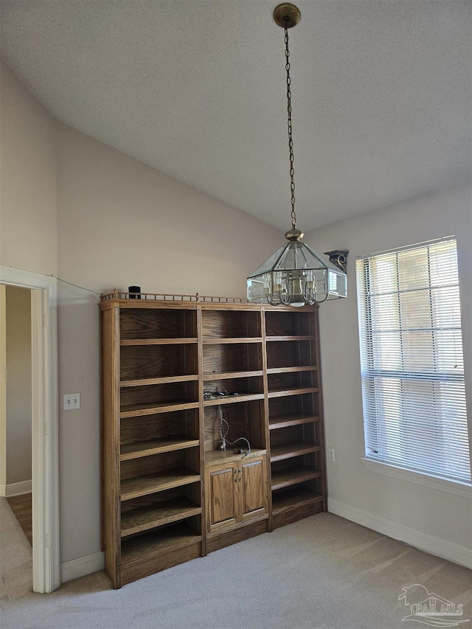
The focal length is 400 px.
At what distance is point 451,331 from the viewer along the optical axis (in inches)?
111

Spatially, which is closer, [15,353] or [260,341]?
[260,341]

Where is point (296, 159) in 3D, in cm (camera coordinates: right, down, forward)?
(42, -108, 279)

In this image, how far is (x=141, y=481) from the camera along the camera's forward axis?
9.52ft

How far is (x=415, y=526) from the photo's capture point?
2.98 m

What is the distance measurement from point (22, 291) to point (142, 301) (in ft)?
8.30

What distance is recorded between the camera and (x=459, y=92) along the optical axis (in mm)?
2020

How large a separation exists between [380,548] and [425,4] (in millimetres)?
3289

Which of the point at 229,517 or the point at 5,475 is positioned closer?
the point at 229,517

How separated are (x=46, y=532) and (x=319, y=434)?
232 cm

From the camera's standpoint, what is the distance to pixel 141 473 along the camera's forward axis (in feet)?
10.00

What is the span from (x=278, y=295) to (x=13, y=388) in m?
4.00

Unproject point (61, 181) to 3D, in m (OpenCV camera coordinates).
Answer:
(-1.25, -0.95, 2.86)

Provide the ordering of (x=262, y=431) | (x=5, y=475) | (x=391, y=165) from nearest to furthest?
(x=391, y=165), (x=262, y=431), (x=5, y=475)

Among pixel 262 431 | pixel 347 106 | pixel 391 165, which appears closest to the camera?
pixel 347 106

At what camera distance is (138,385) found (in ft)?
9.30

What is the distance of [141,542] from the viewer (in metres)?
2.87

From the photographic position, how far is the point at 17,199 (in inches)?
94.0

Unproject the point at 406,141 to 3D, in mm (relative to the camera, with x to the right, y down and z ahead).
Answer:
(1038, -1054, 2430)

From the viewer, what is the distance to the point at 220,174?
3170 millimetres

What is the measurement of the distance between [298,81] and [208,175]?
1255 millimetres

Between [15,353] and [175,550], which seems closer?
[175,550]

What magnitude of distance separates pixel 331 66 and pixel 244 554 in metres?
3.18
